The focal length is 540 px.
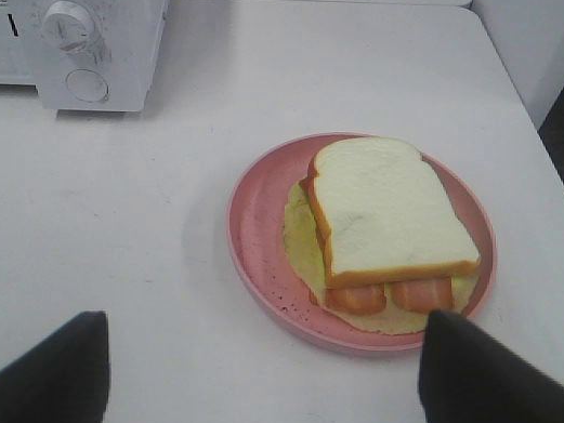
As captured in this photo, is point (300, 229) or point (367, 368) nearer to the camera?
point (367, 368)

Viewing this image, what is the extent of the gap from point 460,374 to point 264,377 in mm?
282

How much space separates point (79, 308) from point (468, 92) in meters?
0.447

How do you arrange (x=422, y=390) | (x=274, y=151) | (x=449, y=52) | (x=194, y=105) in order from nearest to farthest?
1. (x=422, y=390)
2. (x=274, y=151)
3. (x=194, y=105)
4. (x=449, y=52)

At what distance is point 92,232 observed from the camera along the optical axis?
43.7cm

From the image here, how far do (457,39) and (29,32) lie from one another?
0.472 m

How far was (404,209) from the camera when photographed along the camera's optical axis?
404 mm

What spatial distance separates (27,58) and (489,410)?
47.7 centimetres

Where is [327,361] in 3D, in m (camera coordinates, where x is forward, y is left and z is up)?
(0.379, -0.032, -0.105)

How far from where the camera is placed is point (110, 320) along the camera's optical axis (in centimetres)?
38.8

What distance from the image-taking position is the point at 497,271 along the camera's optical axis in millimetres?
440

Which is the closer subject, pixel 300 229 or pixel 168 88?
pixel 300 229

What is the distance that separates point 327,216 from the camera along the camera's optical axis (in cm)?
39.4

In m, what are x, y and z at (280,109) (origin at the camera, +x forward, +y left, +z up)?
(0.551, 0.001, 0.104)

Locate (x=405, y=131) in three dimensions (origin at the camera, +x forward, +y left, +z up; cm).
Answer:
(54.3, -12.3, 8.0)

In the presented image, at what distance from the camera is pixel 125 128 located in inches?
20.43

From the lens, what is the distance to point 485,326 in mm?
407

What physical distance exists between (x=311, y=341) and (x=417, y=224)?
0.373ft

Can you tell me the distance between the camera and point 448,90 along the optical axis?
1.939 ft

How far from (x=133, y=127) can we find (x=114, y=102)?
31 mm

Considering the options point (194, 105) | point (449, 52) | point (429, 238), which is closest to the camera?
point (429, 238)

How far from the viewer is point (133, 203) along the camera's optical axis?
0.459 metres

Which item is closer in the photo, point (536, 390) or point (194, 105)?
point (536, 390)
